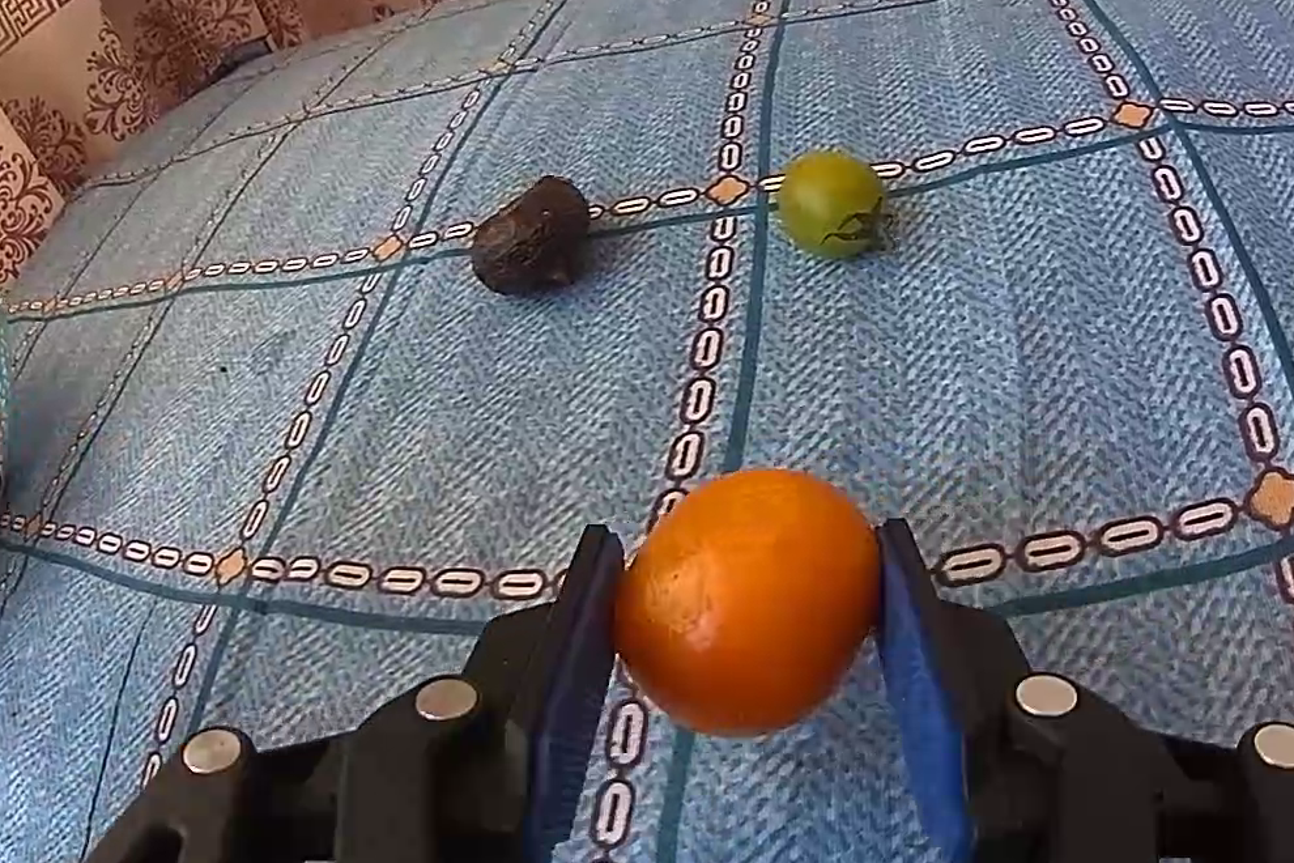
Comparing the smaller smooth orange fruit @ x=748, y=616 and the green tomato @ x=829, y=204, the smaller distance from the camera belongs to the smaller smooth orange fruit.
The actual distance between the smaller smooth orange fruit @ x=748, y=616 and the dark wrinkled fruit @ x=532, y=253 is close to 14.3 cm.
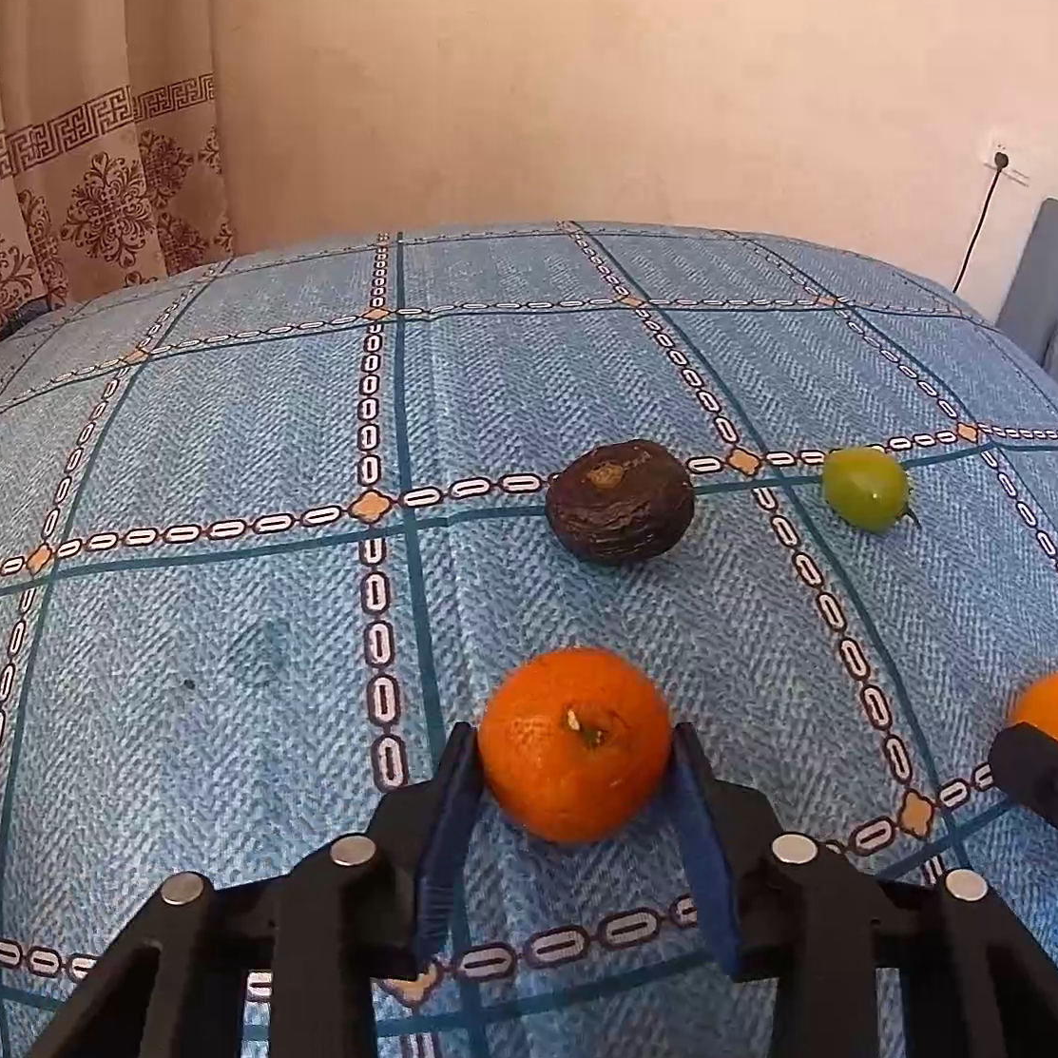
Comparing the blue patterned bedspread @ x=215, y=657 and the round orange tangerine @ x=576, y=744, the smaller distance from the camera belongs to the round orange tangerine.
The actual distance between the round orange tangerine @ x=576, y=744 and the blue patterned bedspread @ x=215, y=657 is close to 9.9 cm.
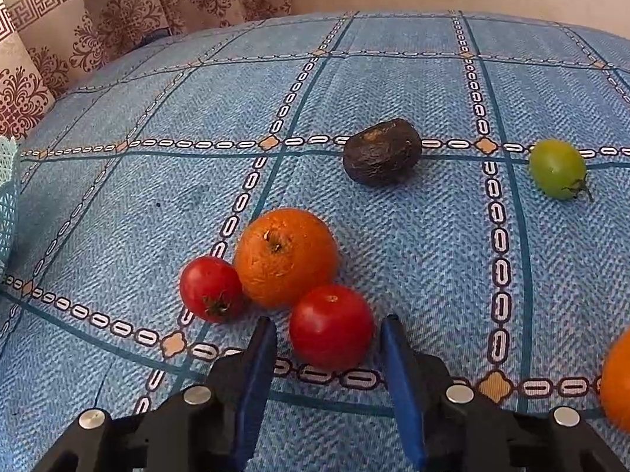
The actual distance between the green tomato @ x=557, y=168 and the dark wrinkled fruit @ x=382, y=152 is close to 8.2 cm.
